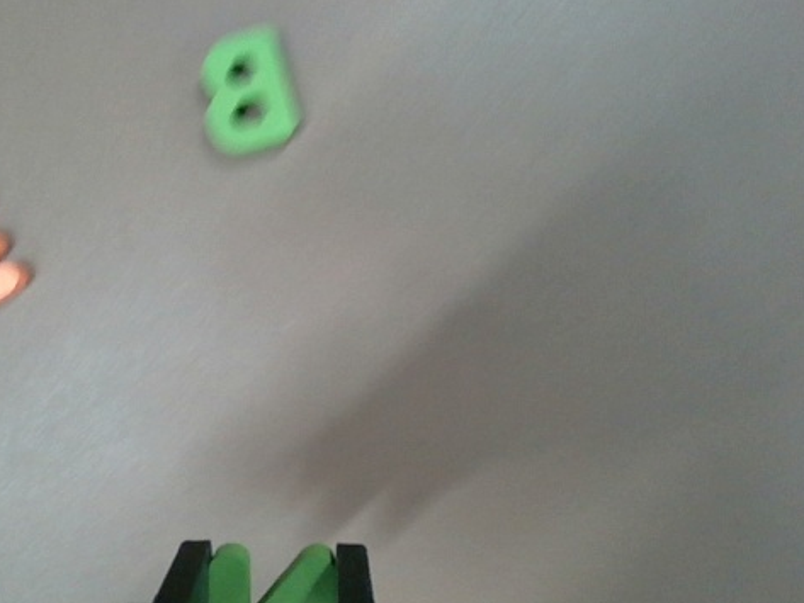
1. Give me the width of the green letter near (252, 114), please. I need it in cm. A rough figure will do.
~2cm
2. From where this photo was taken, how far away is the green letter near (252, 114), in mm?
~195mm
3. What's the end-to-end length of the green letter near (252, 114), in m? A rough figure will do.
~0.03m
